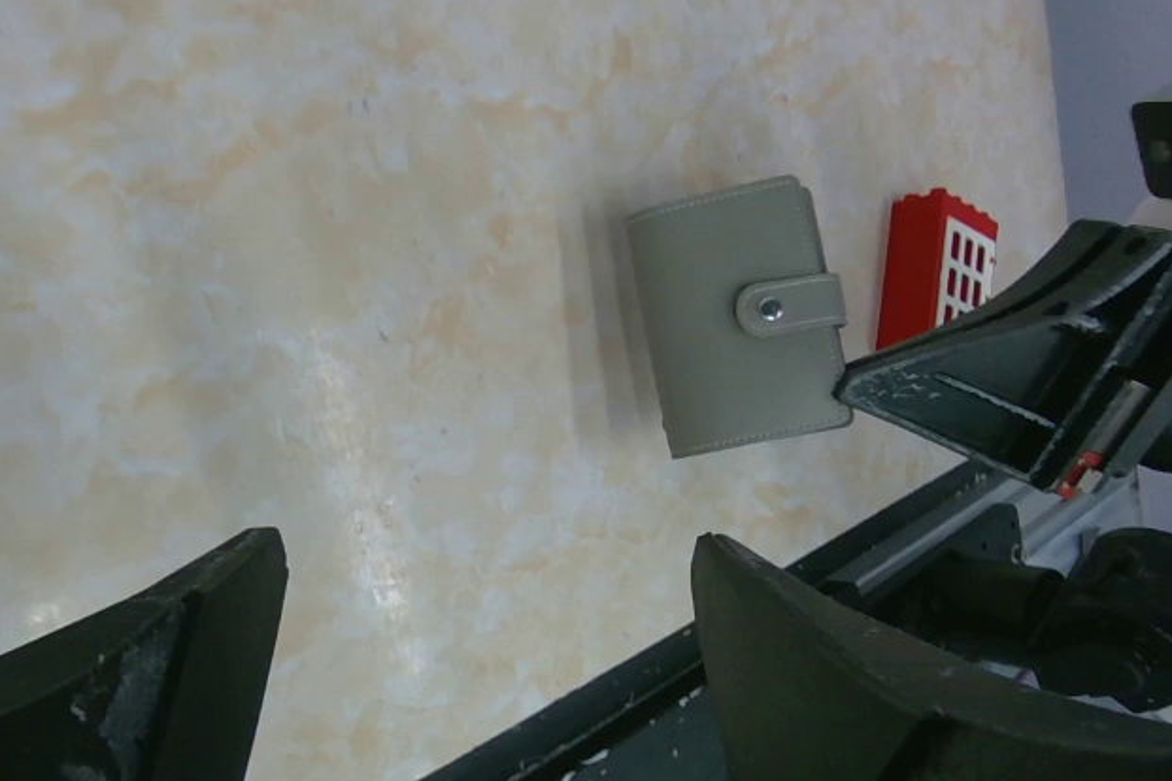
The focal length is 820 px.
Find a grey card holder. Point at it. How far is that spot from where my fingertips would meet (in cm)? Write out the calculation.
Where the fingertips would meet: pixel (481, 555), depth: about 14.9 cm
Grey card holder: pixel (723, 315), depth: about 33.6 cm
Ahead = object depth - fingertip depth = 33.6 - 14.9 = 18.7 cm
Right of the fingertips: about 10.0 cm
Down from the fingertips: about -7.4 cm
Straight-line distance = sqrt(ahead^2 + right^2 + down^2) = sqrt(18.7^2 + 10.0^2 + (-7.4)^2) = 22.5 cm
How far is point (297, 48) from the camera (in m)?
0.296
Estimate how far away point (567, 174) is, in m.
0.364
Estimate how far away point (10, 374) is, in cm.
25.2
